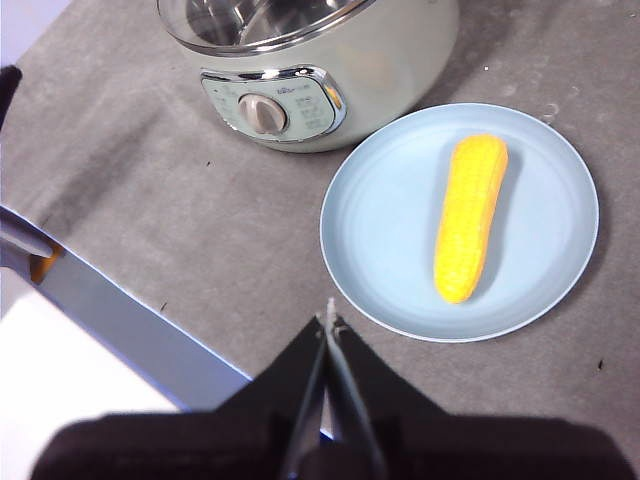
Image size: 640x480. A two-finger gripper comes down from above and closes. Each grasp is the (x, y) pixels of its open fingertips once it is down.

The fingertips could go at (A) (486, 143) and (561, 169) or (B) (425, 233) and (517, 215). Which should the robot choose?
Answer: B

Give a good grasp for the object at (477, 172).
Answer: [[431, 220], [507, 232]]

